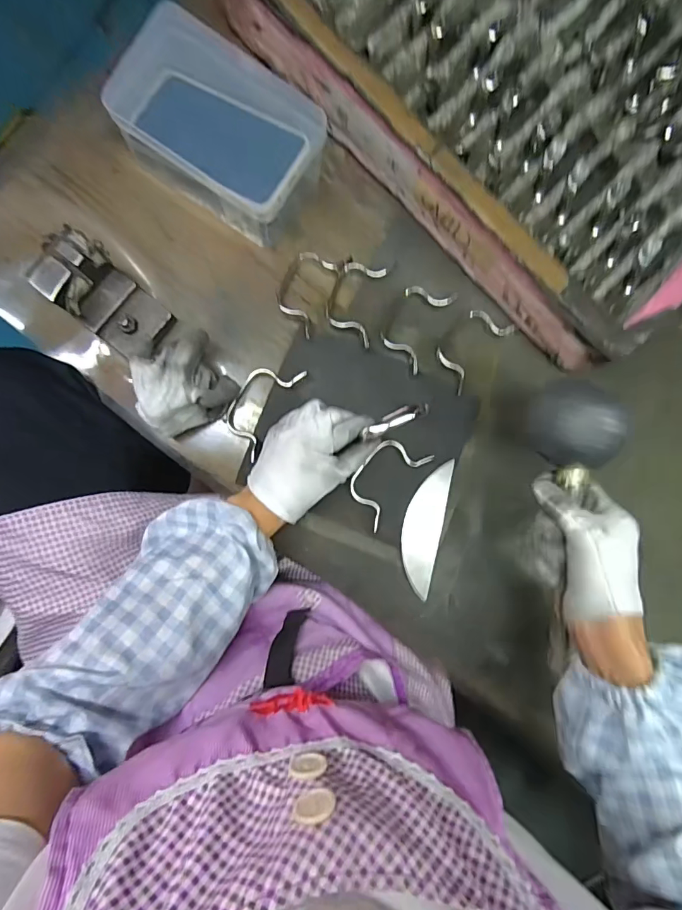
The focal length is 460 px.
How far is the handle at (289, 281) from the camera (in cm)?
47.6
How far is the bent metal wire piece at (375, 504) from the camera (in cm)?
46.4
